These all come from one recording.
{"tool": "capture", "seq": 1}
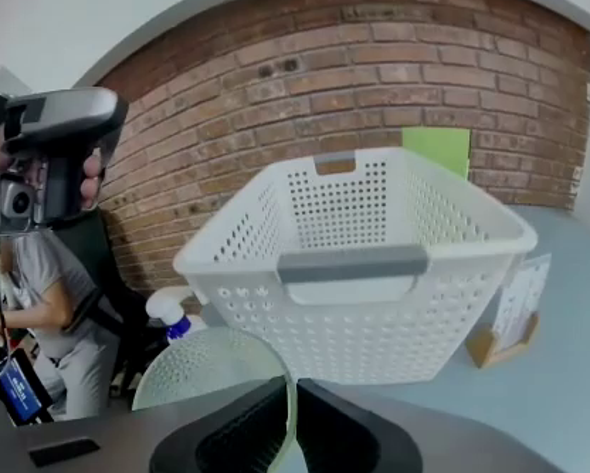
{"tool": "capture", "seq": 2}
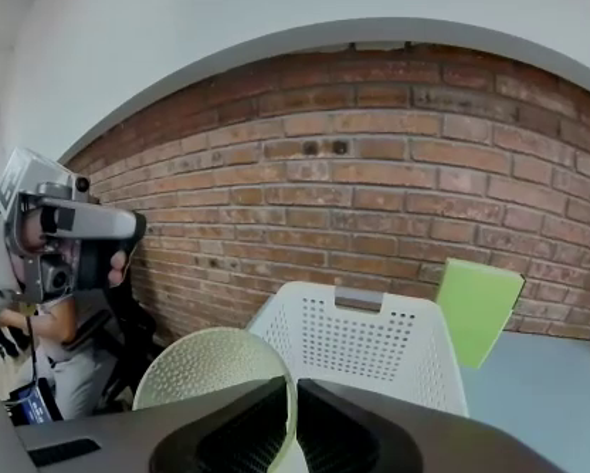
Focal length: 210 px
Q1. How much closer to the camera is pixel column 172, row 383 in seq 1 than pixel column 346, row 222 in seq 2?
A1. 444 mm

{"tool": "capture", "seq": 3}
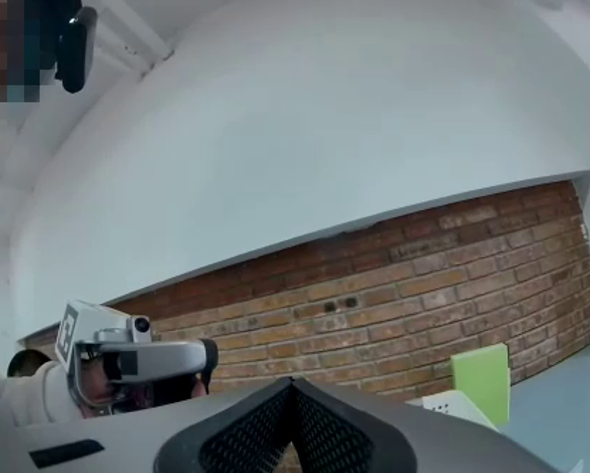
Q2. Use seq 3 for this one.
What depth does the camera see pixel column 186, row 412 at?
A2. Around 59 mm

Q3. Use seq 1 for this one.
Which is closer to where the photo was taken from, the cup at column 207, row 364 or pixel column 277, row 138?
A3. The cup at column 207, row 364

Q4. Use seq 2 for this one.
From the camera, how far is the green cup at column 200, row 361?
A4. Around 119 mm

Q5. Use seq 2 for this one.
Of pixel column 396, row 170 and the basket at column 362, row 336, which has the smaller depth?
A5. The basket at column 362, row 336

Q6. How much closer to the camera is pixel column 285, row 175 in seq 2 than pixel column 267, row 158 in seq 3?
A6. 119 mm

